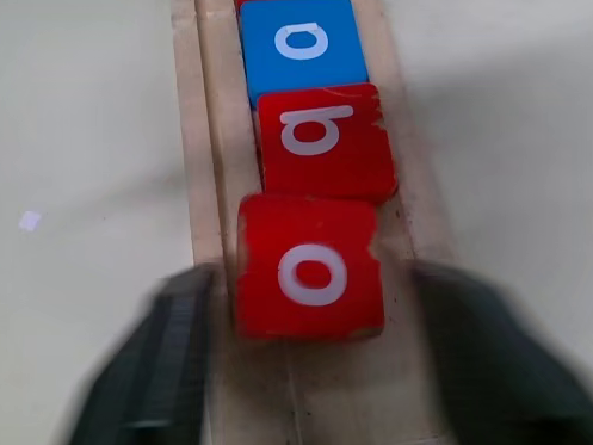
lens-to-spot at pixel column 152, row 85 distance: 5.0 in
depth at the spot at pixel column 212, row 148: 4.8 in
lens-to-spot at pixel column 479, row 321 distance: 3.0 in
